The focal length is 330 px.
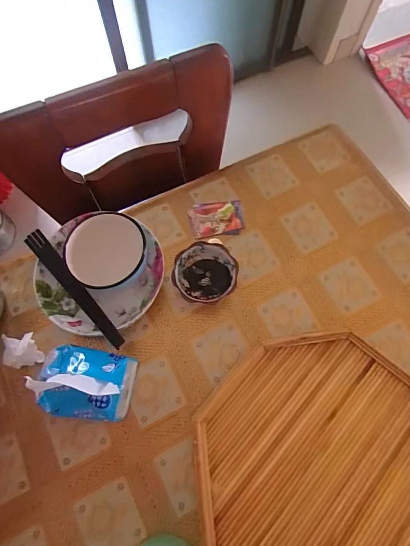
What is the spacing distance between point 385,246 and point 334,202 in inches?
4.73

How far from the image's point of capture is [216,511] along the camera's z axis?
43.1 cm

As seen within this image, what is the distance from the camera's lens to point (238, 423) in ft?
1.545

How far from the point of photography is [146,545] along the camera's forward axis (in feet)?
1.426

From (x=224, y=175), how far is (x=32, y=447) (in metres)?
0.549

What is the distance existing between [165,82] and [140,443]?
1.816ft

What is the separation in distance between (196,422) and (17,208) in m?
1.359

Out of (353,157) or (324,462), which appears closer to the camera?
(324,462)

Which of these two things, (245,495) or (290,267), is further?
(290,267)

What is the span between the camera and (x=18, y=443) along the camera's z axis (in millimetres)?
478

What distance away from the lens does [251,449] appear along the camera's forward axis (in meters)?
0.459

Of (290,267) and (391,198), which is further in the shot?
(391,198)

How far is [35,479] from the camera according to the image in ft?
1.519

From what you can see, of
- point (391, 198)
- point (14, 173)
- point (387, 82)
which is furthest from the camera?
point (387, 82)

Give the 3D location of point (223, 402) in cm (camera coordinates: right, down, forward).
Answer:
(2.6, 18.8, 47.8)

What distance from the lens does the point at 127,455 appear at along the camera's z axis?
1.553 feet

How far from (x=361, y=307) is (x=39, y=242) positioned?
53.8 cm

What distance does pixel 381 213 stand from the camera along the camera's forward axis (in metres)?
0.613

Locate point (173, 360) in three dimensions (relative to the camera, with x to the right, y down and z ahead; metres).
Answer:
(-0.049, 0.137, 0.516)

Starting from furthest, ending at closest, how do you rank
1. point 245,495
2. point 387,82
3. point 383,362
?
1. point 387,82
2. point 383,362
3. point 245,495

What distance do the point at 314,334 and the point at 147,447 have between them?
296mm

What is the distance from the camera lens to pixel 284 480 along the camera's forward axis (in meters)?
0.447

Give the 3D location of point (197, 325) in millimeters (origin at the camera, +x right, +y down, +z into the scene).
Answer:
(-12, 85, 537)
